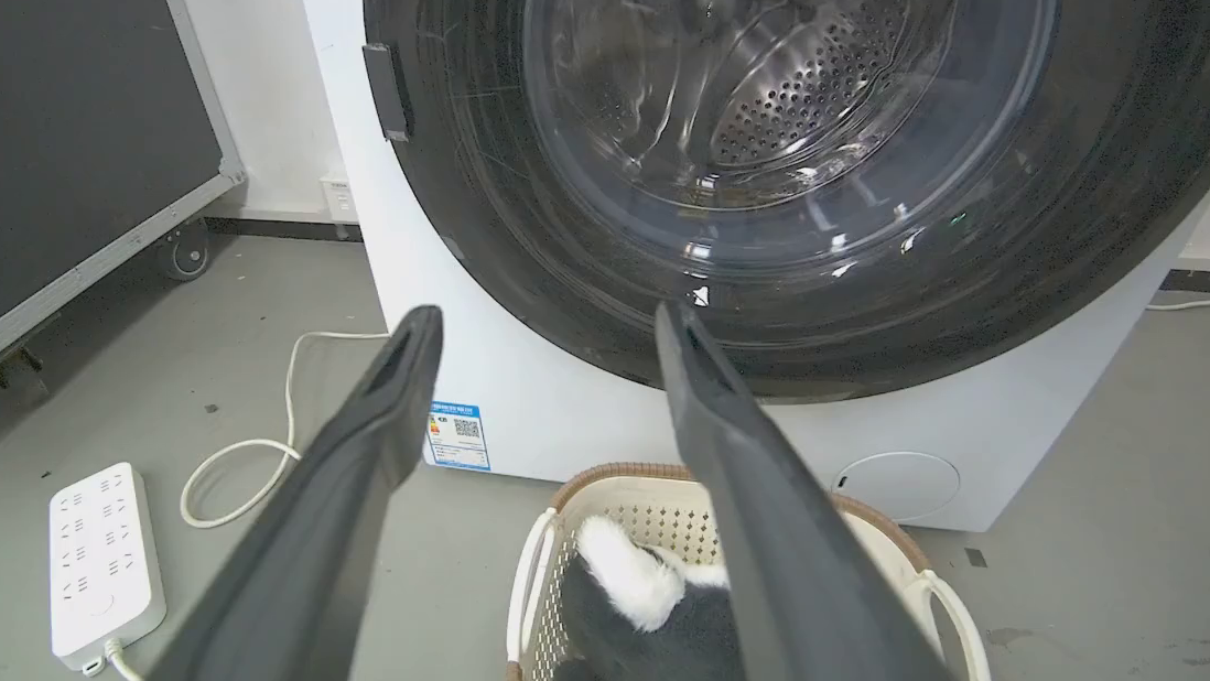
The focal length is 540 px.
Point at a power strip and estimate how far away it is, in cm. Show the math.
Pixel: (105, 576)
Opposite edges: (51, 578), (155, 559)
Size in pixels = √((155 − 51)² + (578 − 559)²) = 106 px
Real size ≈ 11.2 cm
Depth = focal length × real size / size in pixels = 540 × 11.2 / 106 = 57.1 cm
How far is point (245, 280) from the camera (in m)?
1.067
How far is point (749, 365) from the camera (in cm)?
40.3
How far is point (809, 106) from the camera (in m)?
0.369
